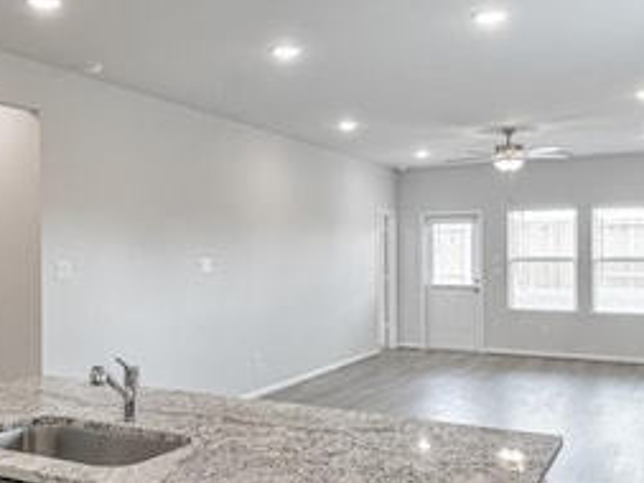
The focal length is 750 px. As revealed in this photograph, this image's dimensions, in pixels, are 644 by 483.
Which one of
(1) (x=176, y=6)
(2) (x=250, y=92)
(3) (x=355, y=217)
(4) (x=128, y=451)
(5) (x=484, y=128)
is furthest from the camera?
(3) (x=355, y=217)

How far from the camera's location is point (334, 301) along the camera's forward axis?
902cm

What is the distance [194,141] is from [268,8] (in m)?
2.68

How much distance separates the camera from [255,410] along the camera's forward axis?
2553 millimetres

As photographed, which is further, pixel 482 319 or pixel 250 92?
pixel 482 319

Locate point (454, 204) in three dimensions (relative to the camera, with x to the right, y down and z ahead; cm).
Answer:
(179, -50, 1073)

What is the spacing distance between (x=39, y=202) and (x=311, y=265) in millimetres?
4150

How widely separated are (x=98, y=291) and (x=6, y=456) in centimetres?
328

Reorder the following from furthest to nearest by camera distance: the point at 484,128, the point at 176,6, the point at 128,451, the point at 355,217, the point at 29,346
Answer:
the point at 355,217 → the point at 484,128 → the point at 29,346 → the point at 176,6 → the point at 128,451

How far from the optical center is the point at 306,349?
8.27 meters

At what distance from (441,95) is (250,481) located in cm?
458

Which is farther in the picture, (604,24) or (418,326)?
(418,326)

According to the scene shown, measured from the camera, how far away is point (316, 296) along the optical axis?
28.0 ft

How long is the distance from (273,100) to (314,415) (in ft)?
12.9

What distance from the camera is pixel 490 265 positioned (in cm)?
1051

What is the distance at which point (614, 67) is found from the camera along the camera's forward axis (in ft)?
16.9

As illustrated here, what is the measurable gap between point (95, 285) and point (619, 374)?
6386 mm

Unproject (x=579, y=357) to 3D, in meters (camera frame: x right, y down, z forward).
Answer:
(3.27, 1.51, 10.08)

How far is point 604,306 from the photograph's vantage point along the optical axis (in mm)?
10004

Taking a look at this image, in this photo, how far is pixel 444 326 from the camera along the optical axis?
1082 cm

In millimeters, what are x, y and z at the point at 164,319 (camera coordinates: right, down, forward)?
(-1268, 618, 5861)

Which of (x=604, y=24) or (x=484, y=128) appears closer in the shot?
(x=604, y=24)

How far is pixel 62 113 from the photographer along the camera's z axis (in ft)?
15.9
